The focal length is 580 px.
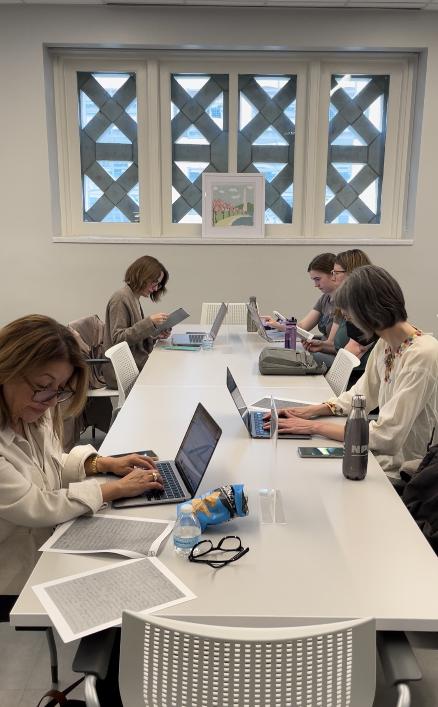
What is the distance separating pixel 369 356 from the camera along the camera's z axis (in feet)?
8.25

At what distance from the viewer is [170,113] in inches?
217

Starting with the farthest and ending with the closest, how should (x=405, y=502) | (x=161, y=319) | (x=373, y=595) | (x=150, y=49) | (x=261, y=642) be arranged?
(x=150, y=49) → (x=161, y=319) → (x=405, y=502) → (x=373, y=595) → (x=261, y=642)

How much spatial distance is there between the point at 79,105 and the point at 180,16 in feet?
4.09

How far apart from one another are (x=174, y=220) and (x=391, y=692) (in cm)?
470

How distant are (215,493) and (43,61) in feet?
16.2

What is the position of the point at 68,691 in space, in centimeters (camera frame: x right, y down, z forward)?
(-42, 94, 161)

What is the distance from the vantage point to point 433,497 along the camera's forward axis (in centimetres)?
175

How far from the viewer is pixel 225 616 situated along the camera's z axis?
1.20m

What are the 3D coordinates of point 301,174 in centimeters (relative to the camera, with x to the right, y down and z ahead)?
(80, -175, 564)

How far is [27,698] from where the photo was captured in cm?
190

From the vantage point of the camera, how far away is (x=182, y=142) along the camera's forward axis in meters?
5.61

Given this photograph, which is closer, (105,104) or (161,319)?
(161,319)

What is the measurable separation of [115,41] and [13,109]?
1.10 metres

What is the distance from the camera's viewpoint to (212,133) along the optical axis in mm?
5602

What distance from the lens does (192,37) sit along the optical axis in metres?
5.14

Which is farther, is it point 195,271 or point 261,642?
point 195,271

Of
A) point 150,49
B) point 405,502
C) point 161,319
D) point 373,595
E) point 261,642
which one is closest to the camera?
point 261,642

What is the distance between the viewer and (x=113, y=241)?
5504mm

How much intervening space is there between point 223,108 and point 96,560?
199 inches

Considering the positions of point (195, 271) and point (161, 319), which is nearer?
point (161, 319)

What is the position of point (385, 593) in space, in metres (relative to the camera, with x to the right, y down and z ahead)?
(0.37, 0.53, 1.29)

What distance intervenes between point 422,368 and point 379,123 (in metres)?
4.28
